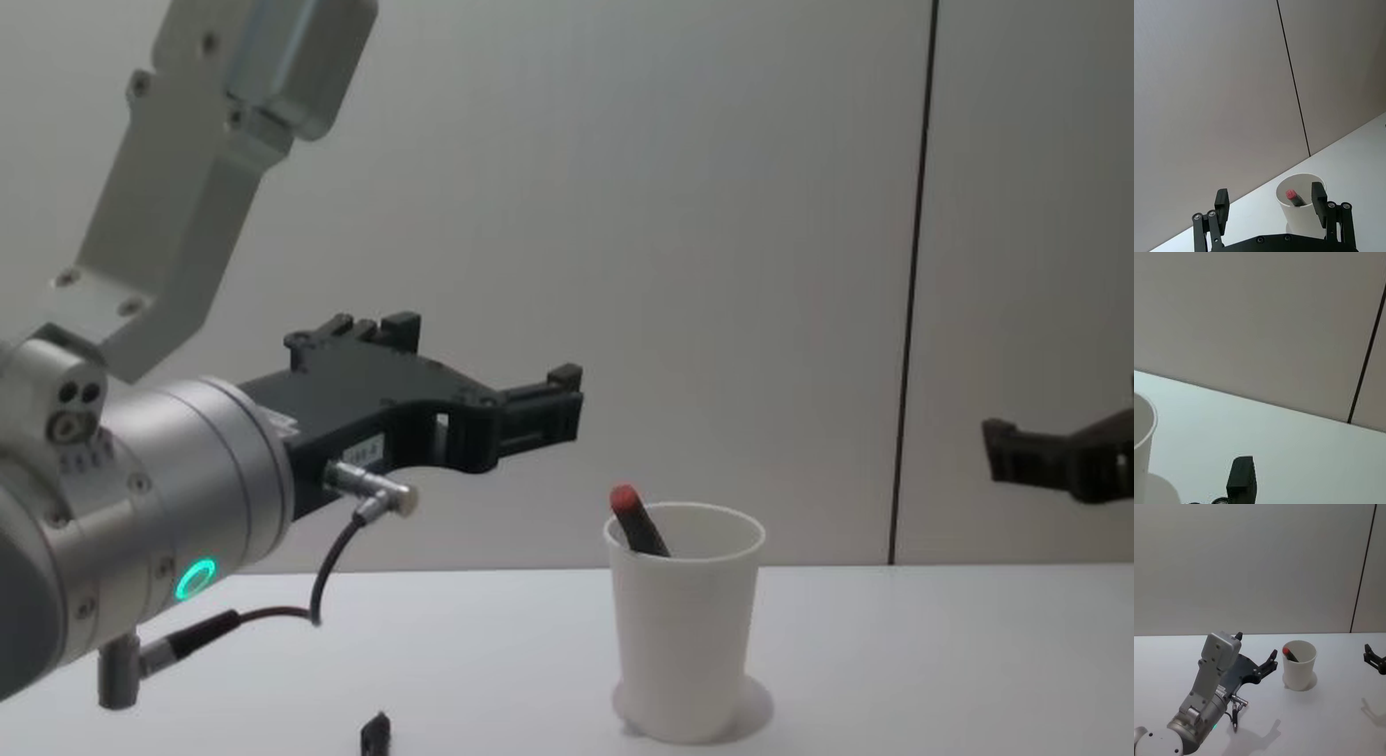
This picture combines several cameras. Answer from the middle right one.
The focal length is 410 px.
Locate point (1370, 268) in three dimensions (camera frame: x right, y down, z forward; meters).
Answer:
(0.109, -0.109, 0.385)

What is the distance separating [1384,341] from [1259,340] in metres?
0.141

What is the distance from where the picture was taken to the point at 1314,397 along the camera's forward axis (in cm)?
48.7

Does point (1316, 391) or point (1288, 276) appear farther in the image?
point (1316, 391)

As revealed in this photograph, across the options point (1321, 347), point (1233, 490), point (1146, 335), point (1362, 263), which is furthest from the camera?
point (1146, 335)

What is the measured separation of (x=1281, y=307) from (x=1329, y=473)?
185 mm

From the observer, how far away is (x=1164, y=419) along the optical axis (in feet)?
1.591

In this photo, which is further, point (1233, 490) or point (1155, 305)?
point (1155, 305)

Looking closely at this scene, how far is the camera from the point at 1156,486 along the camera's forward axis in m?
0.409

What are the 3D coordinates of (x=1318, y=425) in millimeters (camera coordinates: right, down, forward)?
(71, 57, 491)

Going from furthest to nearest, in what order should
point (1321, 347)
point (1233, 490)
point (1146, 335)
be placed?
point (1146, 335), point (1321, 347), point (1233, 490)

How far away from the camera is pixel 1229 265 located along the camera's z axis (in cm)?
43.2

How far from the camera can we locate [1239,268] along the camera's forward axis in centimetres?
43.0

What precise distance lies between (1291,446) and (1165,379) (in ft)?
0.608

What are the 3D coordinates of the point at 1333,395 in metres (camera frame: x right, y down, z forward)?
(0.088, 0.020, 0.478)

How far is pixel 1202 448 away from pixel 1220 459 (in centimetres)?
2.4

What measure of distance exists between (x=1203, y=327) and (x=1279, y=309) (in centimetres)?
9.6

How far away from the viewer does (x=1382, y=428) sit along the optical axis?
1.580ft

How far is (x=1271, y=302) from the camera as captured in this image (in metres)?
0.439

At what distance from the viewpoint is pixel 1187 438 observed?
1.519 feet

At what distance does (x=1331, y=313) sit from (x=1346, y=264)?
0.056 metres

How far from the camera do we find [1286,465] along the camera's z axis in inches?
17.36
